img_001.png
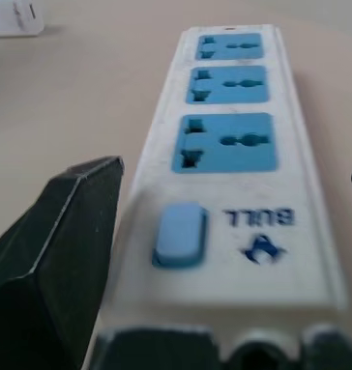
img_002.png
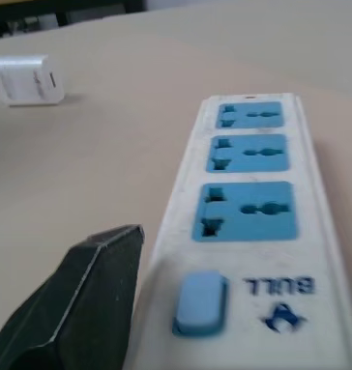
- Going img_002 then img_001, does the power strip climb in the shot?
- yes
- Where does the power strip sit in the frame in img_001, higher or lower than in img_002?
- higher
